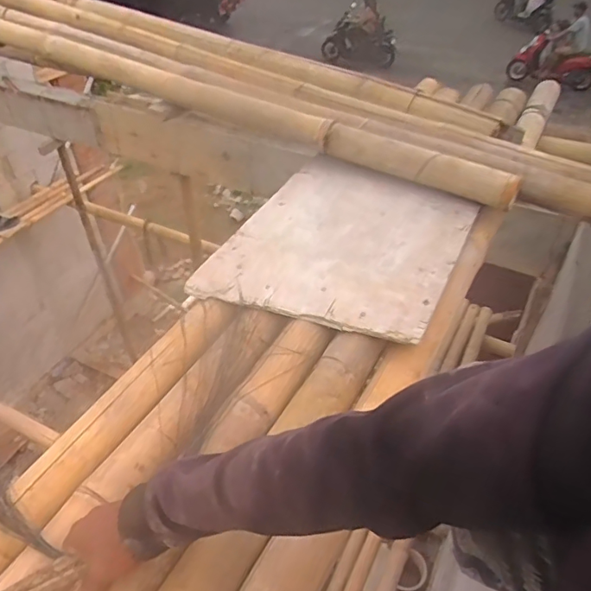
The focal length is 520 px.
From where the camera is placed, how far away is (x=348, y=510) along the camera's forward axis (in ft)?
1.206

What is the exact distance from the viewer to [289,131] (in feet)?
3.787

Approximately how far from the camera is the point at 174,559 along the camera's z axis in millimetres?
540

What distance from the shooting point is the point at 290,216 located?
0.994 m

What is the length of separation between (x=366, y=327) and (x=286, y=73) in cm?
83.4

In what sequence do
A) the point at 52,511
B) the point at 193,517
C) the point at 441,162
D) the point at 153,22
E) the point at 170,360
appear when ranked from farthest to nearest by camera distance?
the point at 153,22 → the point at 441,162 → the point at 170,360 → the point at 52,511 → the point at 193,517

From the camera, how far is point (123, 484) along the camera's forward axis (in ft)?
2.021

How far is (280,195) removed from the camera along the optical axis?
1.045 metres

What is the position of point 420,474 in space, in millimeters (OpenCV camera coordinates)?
(74, 107, 308)

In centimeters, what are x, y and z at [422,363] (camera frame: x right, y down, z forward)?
(18.5, 9.9, 75.3)

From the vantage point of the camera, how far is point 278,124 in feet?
3.764

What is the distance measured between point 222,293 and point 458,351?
2.254 m

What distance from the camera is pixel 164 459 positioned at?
0.649 m

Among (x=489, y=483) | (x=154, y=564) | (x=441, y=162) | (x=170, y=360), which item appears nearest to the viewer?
(x=489, y=483)

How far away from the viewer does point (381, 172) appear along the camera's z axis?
1.050 meters

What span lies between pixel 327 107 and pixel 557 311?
1.151 metres

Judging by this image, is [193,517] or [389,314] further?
[389,314]

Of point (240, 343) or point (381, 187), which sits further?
point (381, 187)

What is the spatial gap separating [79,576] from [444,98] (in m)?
1.137

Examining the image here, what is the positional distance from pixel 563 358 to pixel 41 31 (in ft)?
5.374

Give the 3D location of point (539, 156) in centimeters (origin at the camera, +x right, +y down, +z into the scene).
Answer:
(46.5, -26.4, 98.4)

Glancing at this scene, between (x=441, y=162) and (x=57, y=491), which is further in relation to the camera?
(x=441, y=162)

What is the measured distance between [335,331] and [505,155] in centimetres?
51.4
